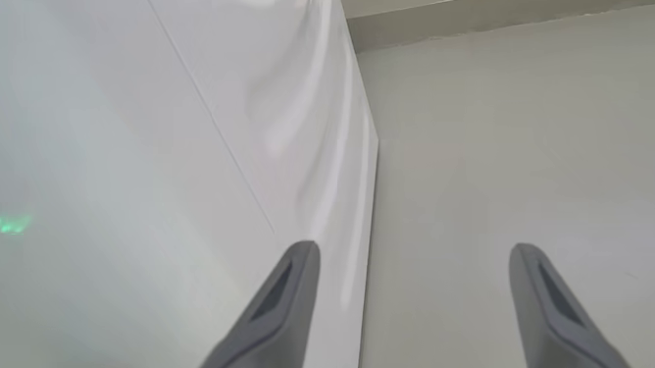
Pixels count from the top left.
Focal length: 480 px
From this vantage point, how far off is point (639, 242)?
=> 463 mm
What depth does the camera see point (614, 115) at?
=> 605 mm
Estimate depth: point (428, 170).
=> 642 mm
Report the depth value at point (496, 324).
=> 451 mm
Can you tell how much farther the camera is from point (395, 174) than from point (440, 328)?
=> 186 mm
i need the depth for point (305, 93)
=> 410 mm
How far do you reckon point (614, 115) is from point (496, 324)?
=> 360 mm
